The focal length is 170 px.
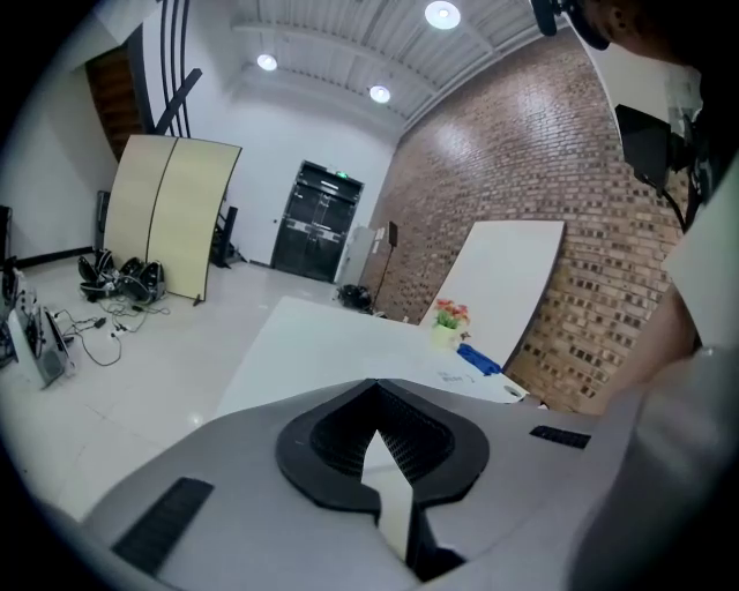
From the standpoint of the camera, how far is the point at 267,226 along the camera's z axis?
4337mm

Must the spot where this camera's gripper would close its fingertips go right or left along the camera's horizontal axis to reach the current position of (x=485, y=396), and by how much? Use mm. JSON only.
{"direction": "right", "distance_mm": 285}

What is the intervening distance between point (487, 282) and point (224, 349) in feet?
7.522

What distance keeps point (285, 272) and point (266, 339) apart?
5.181m

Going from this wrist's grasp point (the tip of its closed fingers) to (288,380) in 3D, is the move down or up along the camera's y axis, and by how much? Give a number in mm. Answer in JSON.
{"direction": "down", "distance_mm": 89}

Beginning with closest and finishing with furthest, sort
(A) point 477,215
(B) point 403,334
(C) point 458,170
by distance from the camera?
(B) point 403,334 < (A) point 477,215 < (C) point 458,170

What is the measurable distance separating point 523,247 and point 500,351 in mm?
811

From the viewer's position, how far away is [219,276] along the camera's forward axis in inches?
104.66

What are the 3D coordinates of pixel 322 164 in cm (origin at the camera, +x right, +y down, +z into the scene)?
(-149.2, -380.9, 430.8)

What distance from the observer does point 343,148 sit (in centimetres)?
432.1

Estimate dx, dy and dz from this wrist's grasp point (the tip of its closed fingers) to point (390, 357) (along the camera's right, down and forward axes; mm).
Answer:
(38, 117, 349)

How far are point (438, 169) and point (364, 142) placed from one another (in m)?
3.558

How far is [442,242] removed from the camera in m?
2.117

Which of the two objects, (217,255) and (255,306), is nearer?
(255,306)

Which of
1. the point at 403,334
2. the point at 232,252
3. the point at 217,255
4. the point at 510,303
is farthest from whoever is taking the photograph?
the point at 232,252

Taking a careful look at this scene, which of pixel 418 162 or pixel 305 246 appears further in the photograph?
pixel 305 246

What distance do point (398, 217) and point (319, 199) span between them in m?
2.755

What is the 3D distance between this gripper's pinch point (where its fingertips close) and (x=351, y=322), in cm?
52.6

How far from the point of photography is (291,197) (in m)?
4.382

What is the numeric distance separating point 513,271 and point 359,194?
16.611 ft

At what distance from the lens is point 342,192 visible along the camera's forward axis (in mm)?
4823

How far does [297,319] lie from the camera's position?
496mm

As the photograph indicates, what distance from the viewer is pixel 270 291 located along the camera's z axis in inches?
117.85

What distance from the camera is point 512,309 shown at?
3.317ft

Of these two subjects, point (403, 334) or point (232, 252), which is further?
point (232, 252)

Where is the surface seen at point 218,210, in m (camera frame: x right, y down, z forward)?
(-1.699, -0.925, 1.435)

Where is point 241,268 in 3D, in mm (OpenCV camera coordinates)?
(-3237, -651, 3681)
